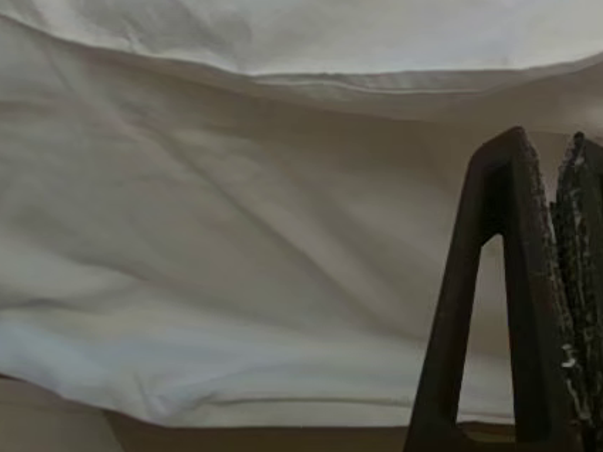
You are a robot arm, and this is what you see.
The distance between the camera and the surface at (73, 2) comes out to 466 mm.
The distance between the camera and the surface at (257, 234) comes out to 535 mm.
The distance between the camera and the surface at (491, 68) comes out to 284 mm.
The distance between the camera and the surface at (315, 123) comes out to 460 mm.
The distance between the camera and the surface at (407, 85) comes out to 314 mm.
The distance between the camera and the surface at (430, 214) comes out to 466 mm.
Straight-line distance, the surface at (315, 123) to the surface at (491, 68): 184 mm.
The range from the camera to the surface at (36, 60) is 514 mm.
